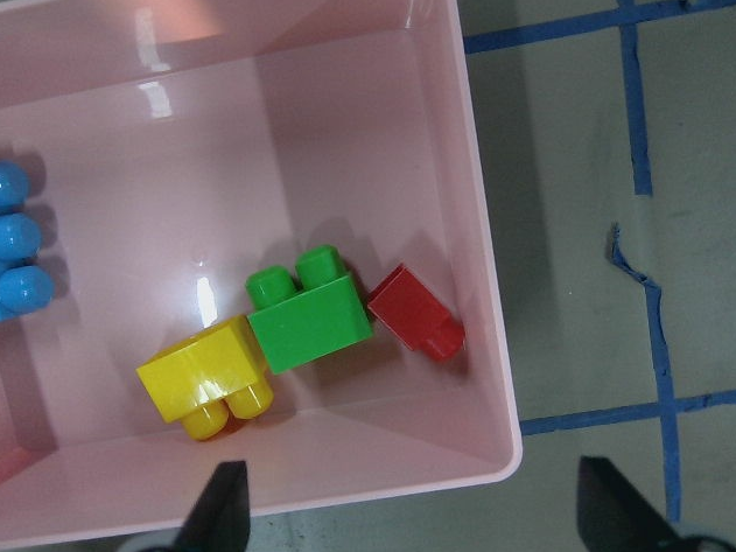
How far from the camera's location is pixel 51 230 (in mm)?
341

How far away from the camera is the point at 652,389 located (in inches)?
13.42

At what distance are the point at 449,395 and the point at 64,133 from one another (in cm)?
28.7

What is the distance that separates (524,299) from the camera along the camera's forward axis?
1.105 feet

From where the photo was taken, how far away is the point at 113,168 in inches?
13.18

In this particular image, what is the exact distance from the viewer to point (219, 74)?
32.5 centimetres

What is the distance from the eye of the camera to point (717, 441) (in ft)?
1.127

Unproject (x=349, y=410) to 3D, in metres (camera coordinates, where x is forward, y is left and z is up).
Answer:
(0.346, 0.012, -0.085)

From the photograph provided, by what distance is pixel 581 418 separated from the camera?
1.133 ft

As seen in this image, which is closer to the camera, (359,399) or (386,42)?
(386,42)

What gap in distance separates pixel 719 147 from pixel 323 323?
0.256m

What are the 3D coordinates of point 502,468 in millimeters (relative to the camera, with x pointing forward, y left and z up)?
(245, -61, -87)

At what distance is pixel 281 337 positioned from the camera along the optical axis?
12.26 inches

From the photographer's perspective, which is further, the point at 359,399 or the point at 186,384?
the point at 359,399

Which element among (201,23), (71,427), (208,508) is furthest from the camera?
(71,427)

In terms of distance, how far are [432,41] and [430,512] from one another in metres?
0.289

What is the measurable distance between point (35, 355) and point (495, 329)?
0.296 m

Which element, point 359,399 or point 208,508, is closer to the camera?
point 208,508

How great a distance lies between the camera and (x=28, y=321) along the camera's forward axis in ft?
1.148

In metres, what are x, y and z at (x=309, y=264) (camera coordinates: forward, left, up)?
(0.312, 0.033, 0.007)

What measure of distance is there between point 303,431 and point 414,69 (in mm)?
226

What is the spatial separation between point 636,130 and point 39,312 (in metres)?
0.388

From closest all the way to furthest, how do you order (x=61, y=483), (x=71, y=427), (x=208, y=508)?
(x=208, y=508) → (x=61, y=483) → (x=71, y=427)
